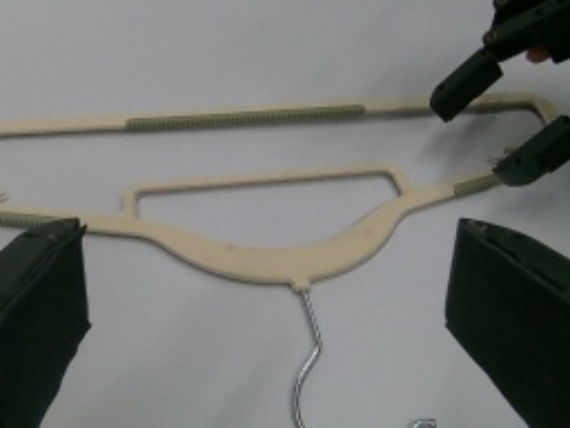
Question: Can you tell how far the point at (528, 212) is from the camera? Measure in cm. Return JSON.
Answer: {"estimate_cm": 28}

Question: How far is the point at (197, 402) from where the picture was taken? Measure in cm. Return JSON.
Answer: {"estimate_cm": 18}

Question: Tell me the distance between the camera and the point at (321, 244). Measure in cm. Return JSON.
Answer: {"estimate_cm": 24}

